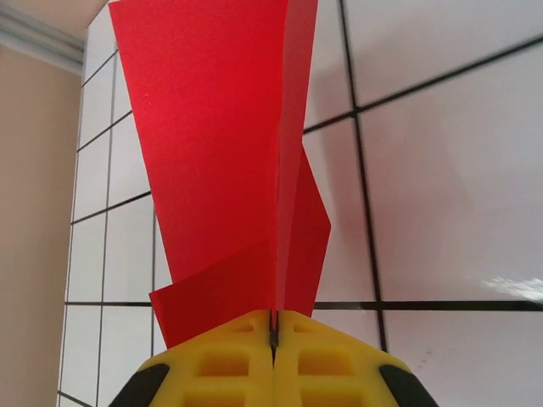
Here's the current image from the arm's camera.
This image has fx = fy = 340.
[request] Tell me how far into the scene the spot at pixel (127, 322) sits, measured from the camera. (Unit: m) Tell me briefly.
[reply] Measured from the camera, the spot at pixel (127, 322) is 0.308m away.
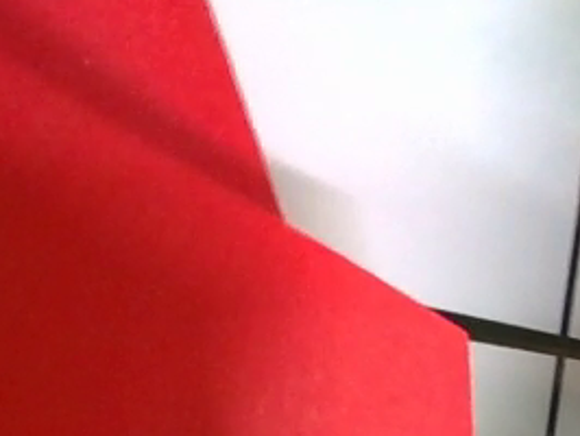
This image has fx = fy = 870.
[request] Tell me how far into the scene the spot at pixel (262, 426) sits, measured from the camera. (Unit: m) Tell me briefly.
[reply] Measured from the camera, the spot at pixel (262, 426) is 0.105m away.
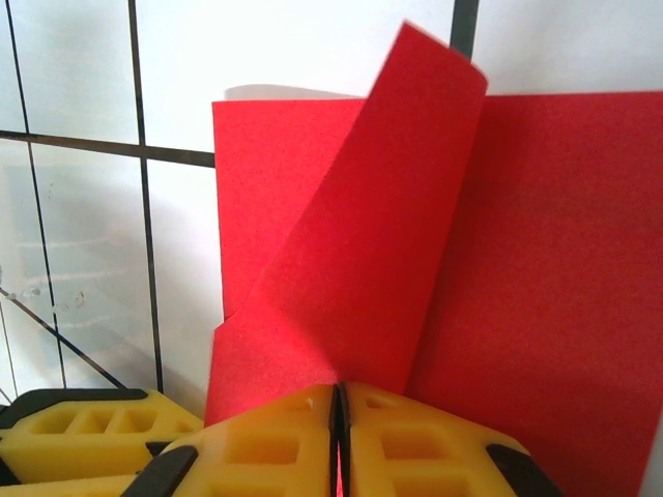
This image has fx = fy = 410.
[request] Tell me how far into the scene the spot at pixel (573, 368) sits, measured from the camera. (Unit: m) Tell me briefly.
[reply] Measured from the camera, the spot at pixel (573, 368) is 0.063m away.
